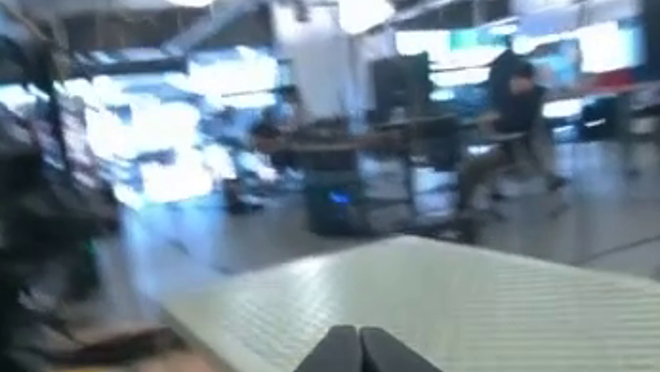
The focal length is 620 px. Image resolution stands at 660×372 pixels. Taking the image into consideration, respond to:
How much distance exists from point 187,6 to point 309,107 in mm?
1139

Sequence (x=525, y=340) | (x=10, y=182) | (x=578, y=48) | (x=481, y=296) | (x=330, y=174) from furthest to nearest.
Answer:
(x=330, y=174) > (x=578, y=48) > (x=10, y=182) > (x=481, y=296) > (x=525, y=340)

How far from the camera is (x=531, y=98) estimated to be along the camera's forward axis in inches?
156.85

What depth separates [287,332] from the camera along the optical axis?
0.327m

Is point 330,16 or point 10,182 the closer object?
point 10,182

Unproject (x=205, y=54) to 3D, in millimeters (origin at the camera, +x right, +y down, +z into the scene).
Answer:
(-925, -960, 4617)

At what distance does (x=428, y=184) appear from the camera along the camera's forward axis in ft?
13.615

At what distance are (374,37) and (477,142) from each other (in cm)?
110.2

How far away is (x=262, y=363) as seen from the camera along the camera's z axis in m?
0.288

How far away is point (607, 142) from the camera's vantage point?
12.831 ft

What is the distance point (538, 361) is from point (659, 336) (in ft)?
0.181

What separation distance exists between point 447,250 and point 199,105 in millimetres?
4358

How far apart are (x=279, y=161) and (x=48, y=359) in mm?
3992

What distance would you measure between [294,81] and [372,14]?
72.6 centimetres

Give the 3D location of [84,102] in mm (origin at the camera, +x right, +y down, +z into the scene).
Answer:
(-1780, -604, 4474)

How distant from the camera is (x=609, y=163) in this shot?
3.929 m

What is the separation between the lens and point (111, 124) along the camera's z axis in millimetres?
4547

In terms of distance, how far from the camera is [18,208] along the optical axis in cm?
55.8

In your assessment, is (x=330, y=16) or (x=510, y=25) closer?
(x=510, y=25)

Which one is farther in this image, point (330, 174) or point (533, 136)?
point (330, 174)

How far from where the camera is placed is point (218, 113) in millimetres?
4661

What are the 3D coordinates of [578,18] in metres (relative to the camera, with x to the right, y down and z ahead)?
(1.532, -1.027, 3.962)

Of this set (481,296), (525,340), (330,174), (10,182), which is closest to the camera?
(525,340)
